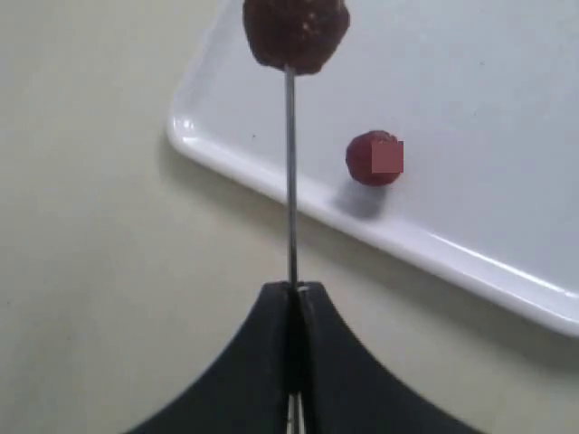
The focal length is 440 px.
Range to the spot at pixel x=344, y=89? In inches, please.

The depth is 9.6 in.

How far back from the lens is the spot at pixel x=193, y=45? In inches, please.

The camera is 11.7 in from the spot at pixel x=193, y=45.

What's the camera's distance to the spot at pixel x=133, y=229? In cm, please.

It's roughly 27.3 cm from the lens.

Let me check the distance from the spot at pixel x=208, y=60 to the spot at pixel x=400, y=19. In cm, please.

Looks like 11.8 cm.

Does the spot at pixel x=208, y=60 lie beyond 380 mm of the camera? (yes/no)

No

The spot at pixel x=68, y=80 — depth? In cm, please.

I'd say 33.7 cm.

